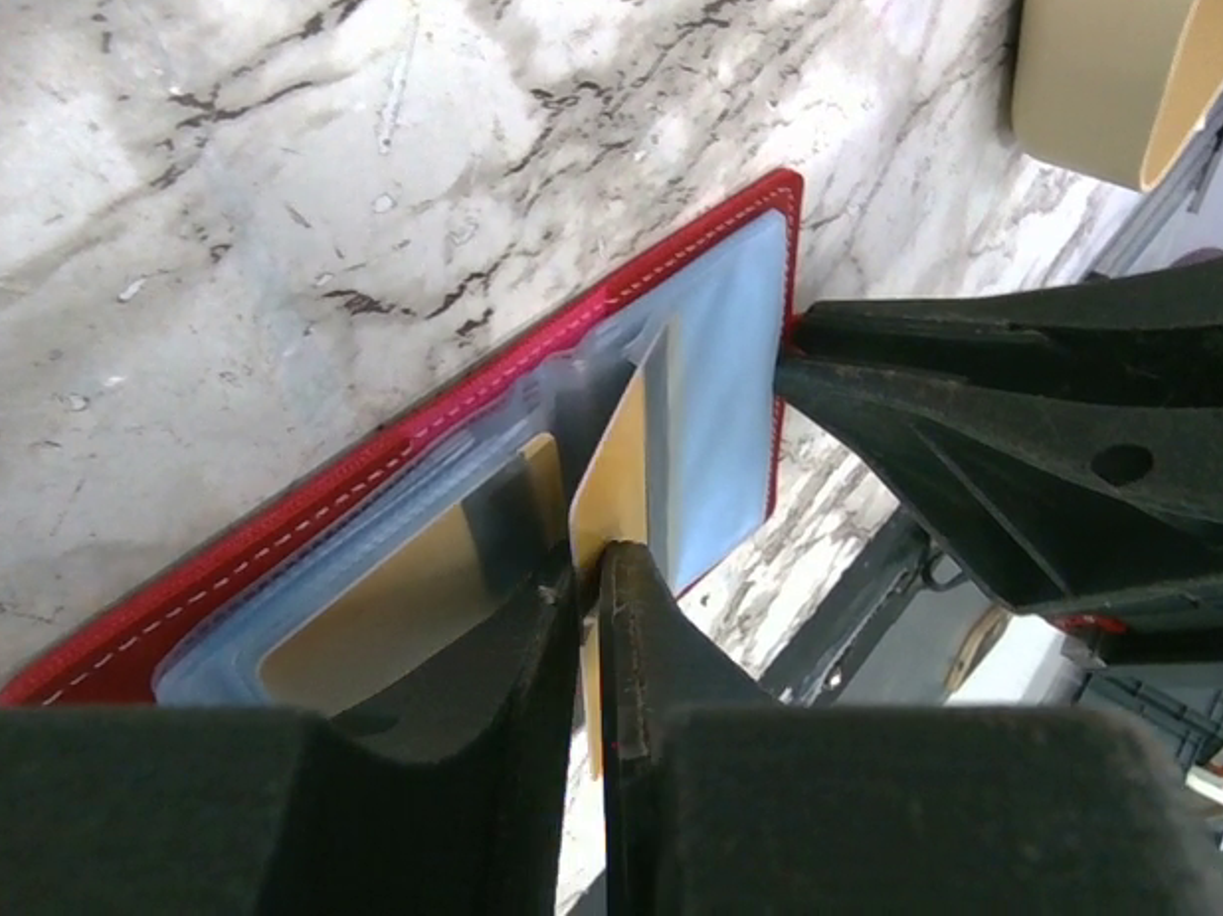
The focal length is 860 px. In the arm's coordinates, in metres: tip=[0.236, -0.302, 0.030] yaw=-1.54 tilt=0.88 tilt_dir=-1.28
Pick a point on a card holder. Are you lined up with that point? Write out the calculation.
Card holder: pixel (693, 301)
Where the gripper would land if lowered straight down: (520, 512)
Error right in the image ≈ 0.043 m
Error up in the image ≈ 0.028 m
Image right, in the arm's axes = (cos(yaw), sin(yaw)) = (cos(-1.54), sin(-1.54)) = (0.031, -1.000)
Image up, in the arm's axes = (-sin(yaw), cos(yaw)) = (1.000, 0.031)
Move = error right × image right + error up × image up = 0.043 × (0.031, -1.000) + 0.028 × (1.000, 0.031) = (0.029, -0.042) m
New position = tip + move = (0.236, -0.302) + (0.029, -0.042) = (0.265, -0.344) m
Length of the move = √(0.029² + (-0.042)²) = 0.051 m
Lined up (within 0.02 m)? 0.051 ≥ 0.02, so no
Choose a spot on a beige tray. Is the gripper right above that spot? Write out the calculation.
Beige tray: pixel (1136, 40)
Where the gripper would land if lowered straight down: (520, 512)
Error right in the image ≈ 0.180 m
Error up in the image ≈ 0.056 m
Image right, in the arm's axes = (cos(yaw), sin(yaw)) = (cos(-1.54), sin(-1.54)) = (0.031, -1.000)
Image up, in the arm's axes = (-sin(yaw), cos(yaw)) = (1.000, 0.031)
Move = error right × image right + error up × image up = 0.180 × (0.031, -1.000) + 0.056 × (1.000, 0.031) = (0.062, -0.178) m
New position = tip + move = (0.236, -0.302) + (0.062, -0.178) = (0.298, -0.480) m
Length of the move = √(0.062² + (-0.178)²) = 0.188 m
Lined up (within 0.02 m)? 0.188 ≥ 0.02, so no
